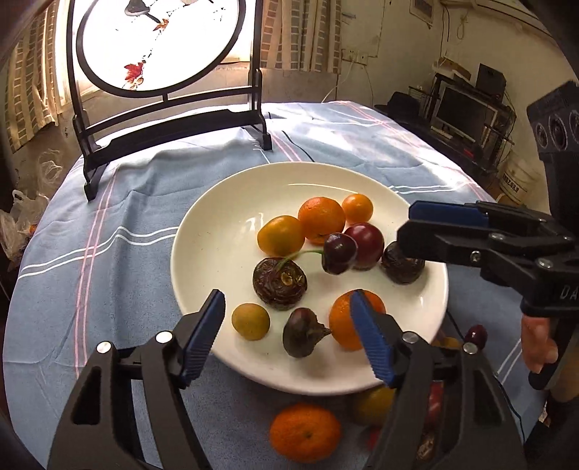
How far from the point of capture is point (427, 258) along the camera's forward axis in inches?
3.54

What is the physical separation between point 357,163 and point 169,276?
0.339m

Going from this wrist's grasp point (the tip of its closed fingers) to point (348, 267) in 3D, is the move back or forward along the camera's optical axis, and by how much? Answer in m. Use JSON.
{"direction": "forward", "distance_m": 0.025}

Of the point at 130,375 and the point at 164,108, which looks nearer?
the point at 130,375

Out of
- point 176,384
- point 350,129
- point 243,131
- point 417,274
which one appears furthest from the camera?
point 350,129

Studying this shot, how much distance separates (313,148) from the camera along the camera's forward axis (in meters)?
0.398

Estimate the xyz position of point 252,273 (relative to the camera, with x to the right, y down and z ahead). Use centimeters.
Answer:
(-3.1, 3.2, 19.4)

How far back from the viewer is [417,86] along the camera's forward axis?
3.542ft

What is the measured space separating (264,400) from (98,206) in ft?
1.110

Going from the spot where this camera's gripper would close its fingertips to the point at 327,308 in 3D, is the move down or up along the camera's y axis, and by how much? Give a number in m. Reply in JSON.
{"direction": "down", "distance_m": 0.024}

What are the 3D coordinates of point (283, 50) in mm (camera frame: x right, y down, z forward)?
(-14, -782, 688)

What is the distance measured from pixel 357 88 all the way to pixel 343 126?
2.861 feet

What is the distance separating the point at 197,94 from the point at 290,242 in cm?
33.1

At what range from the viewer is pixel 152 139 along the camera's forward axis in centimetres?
32.5

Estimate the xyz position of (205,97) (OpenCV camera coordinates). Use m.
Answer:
(-0.146, -0.252, 0.324)

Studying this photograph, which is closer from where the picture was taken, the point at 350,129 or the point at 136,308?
the point at 136,308

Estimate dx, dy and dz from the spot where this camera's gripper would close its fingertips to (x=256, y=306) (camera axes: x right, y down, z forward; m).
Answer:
(-0.021, 0.014, 0.018)

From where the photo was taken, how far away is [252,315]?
144mm

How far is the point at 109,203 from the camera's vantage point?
0.253 metres

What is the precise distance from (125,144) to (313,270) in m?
0.390

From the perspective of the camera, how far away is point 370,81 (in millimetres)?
1061

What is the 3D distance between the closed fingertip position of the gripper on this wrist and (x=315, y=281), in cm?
6.8

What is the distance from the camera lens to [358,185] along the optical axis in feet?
0.874

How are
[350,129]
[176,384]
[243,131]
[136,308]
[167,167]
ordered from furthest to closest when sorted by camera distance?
1. [350,129]
2. [243,131]
3. [167,167]
4. [136,308]
5. [176,384]

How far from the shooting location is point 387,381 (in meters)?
0.062

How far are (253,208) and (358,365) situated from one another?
188 millimetres
